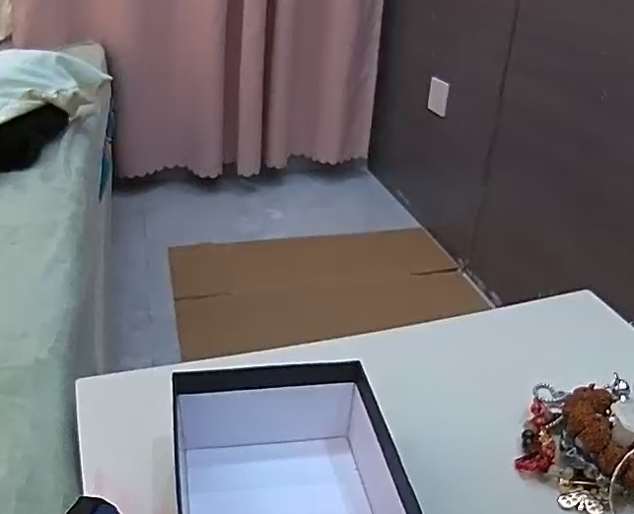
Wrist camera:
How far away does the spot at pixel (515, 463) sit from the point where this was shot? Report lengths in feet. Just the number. 1.1
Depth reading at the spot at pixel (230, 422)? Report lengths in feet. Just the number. 1.1
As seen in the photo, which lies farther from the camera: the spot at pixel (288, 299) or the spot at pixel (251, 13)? spot at pixel (251, 13)
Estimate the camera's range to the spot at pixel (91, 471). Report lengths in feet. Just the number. 1.0
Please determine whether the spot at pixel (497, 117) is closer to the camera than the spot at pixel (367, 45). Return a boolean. true
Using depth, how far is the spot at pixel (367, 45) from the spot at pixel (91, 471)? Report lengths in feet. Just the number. 5.3
